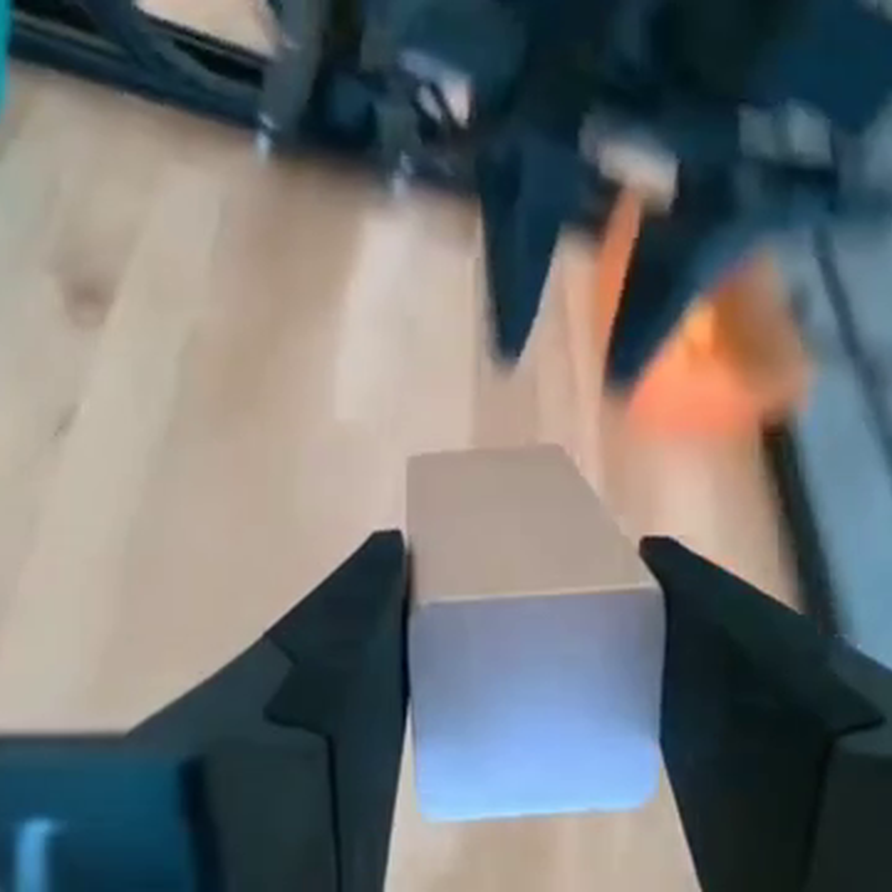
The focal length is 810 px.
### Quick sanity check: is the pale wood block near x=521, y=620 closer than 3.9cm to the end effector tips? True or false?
true

